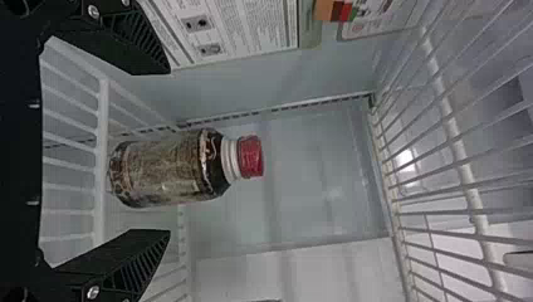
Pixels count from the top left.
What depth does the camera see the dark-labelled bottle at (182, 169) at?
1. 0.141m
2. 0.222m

2

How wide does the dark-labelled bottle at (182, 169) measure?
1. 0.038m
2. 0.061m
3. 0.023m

2

